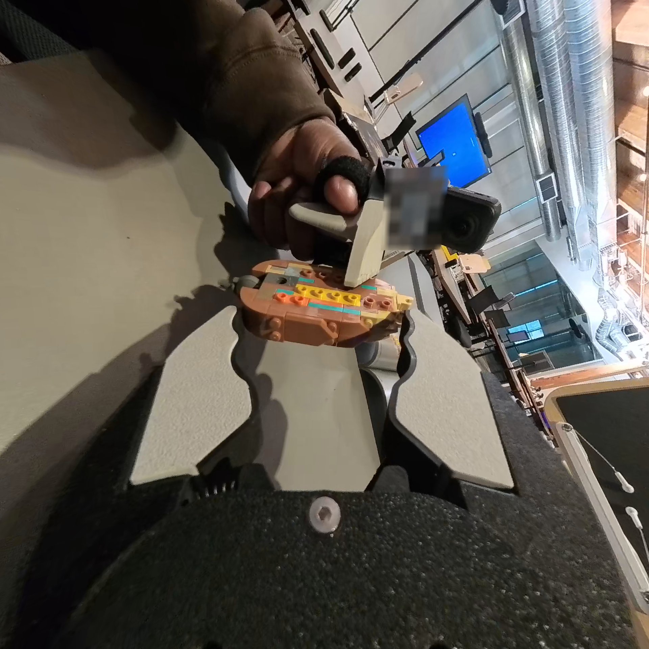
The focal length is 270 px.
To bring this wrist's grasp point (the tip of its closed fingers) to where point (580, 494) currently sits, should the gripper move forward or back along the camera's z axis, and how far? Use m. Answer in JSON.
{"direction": "back", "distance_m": 0.086}

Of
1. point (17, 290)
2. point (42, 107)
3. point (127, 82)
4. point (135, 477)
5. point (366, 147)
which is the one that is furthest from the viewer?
point (366, 147)

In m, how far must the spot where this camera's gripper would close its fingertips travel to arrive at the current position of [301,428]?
0.11

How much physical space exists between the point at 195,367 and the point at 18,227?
11.4cm

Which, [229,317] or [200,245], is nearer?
[229,317]

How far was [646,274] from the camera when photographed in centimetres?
432.3

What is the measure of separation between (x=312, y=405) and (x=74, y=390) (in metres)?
0.15

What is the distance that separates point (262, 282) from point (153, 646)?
125 mm

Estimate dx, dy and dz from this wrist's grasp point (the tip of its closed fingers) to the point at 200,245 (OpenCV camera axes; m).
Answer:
(-0.090, -0.049, 0.053)

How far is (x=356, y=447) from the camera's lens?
25.4cm

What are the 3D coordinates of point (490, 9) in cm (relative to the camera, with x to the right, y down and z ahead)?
(249.3, -472.0, 408.6)

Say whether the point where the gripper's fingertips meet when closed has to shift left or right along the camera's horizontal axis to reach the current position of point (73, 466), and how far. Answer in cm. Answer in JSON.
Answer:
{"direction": "left", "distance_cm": 9.8}

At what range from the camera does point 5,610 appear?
0.274 ft

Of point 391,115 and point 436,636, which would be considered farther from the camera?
point 391,115

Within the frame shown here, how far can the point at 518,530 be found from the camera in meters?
0.05

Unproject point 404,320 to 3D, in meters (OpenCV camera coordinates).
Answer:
(0.035, -0.002, 0.119)

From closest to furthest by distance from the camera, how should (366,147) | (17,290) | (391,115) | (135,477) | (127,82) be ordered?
(135,477), (17,290), (127,82), (366,147), (391,115)

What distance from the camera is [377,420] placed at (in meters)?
0.30

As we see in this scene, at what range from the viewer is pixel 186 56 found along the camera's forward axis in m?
0.20

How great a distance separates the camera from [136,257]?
15.7 centimetres

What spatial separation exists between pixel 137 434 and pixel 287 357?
0.526 ft

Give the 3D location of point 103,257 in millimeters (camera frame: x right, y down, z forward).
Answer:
(-116, -35, 143)

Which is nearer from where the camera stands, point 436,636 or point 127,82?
point 436,636

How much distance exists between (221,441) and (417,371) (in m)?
0.06

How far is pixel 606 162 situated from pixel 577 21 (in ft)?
6.13

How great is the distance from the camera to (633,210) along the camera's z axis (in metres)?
4.24

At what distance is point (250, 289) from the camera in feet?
0.42
